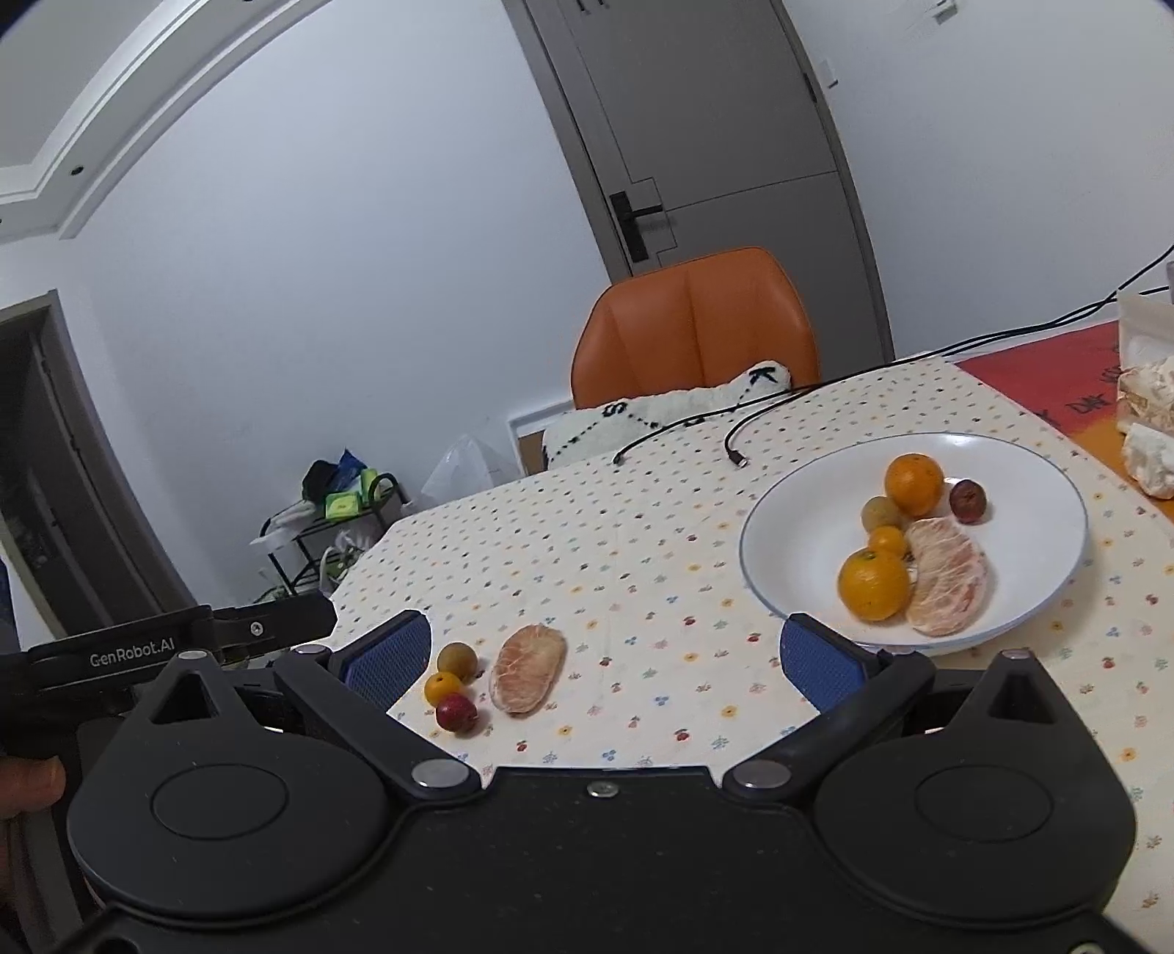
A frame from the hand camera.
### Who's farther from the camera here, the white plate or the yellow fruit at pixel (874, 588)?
the white plate

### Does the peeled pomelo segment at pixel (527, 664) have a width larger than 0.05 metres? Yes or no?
no

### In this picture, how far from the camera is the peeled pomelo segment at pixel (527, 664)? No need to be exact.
0.32 metres

